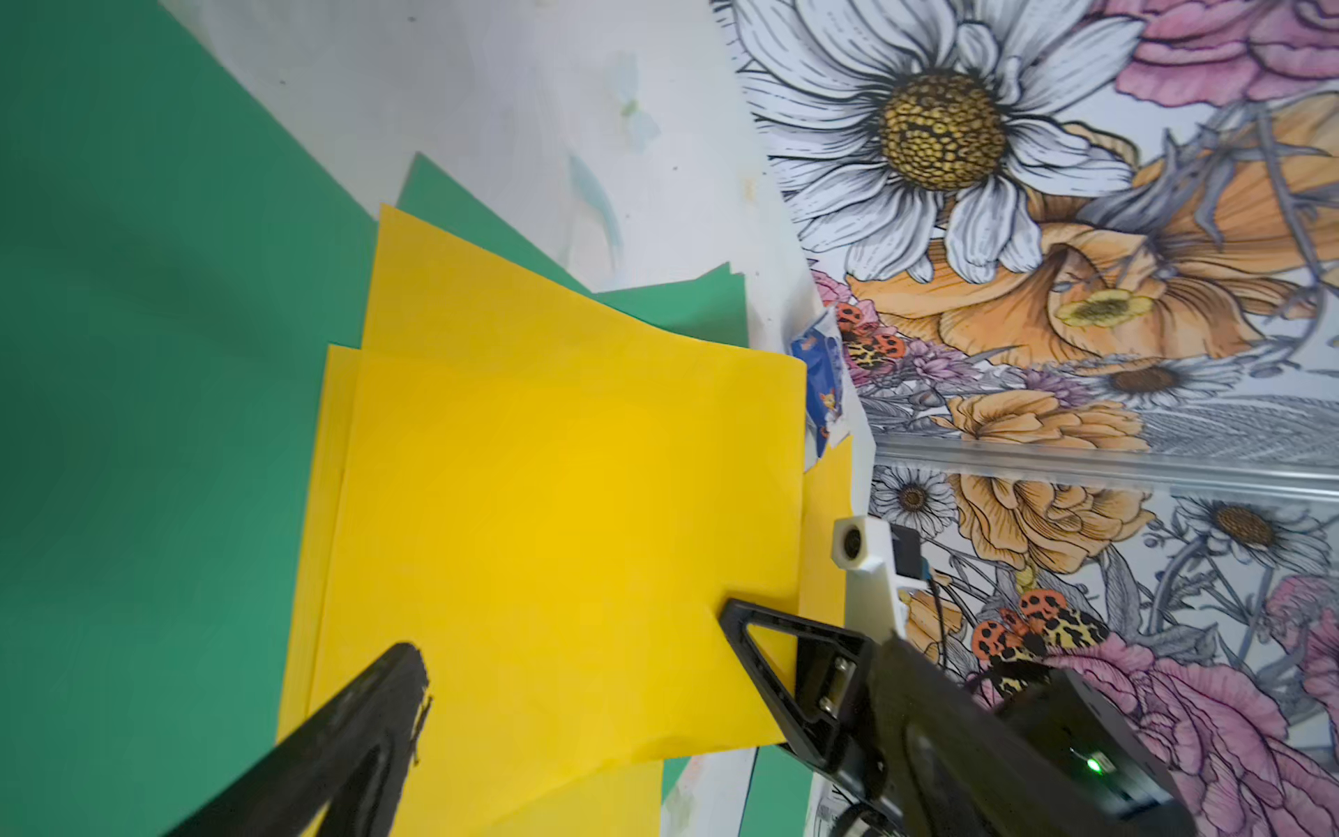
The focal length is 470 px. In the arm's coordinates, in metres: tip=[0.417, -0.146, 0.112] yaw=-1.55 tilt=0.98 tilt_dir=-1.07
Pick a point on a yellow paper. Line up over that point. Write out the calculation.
Yellow paper: pixel (565, 508)
Spot straight below the gripper: (404, 550)
Gap right in the image ≈ 0.069 m
Gap up in the image ≈ -0.001 m
Image right, in the arm's axes = (cos(yaw), sin(yaw)) = (cos(-1.55), sin(-1.55)) = (0.021, -1.000)
Image up, in the arm's axes = (-sin(yaw), cos(yaw)) = (1.000, 0.021)
Move = gap right * image right + gap up * image up = 0.069 * (0.021, -1.000) + (-0.001) * (1.000, 0.021) = (0.000, -0.069) m
New position = tip + move = (0.417, -0.146) + (0.000, -0.069) = (0.417, -0.215) m
Length of the move = sqrt(0.000^2 + (-0.069)^2) = 0.069 m
Lined up before the move (within 0.02 m)? 0.069 >= 0.02, so no
